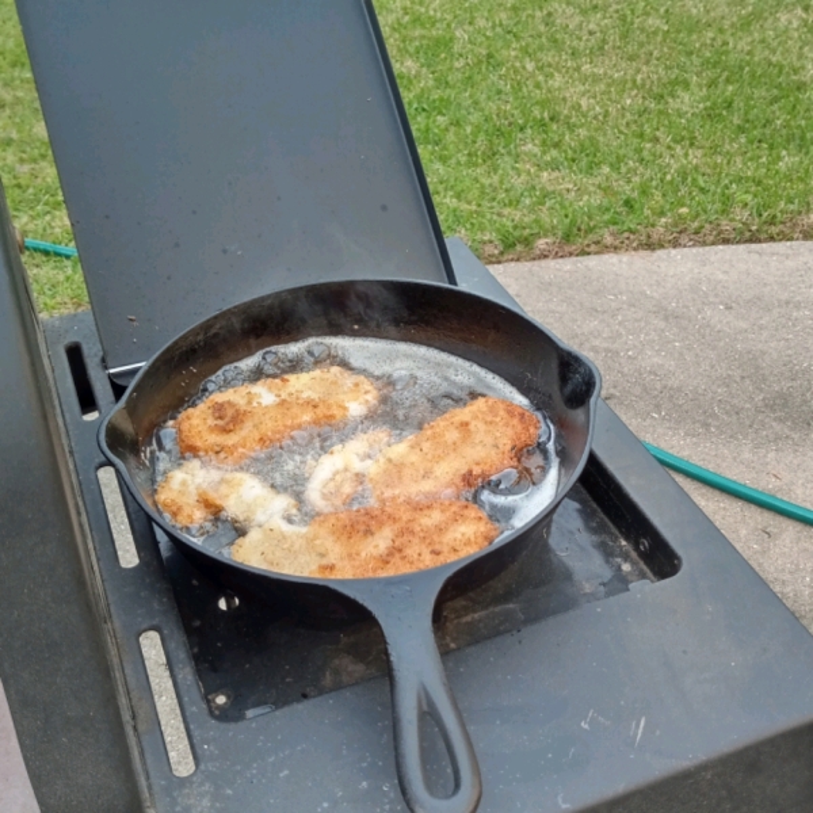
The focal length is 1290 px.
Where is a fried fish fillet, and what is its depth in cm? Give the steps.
Position in the image: (370, 541)
Edge pixels: (232, 554), (497, 527)
Apparent size = sqrt((497 - 232)**2 + (554 - 527)**2) = 266 px
Real size ~ 13.1 cm
Distance from the camera = focal length * real size / apparent size = 1290 * 13.1 / 266 = 63.5 cm
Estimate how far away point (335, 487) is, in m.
0.67
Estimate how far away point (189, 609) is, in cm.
64.1
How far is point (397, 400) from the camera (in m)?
0.74
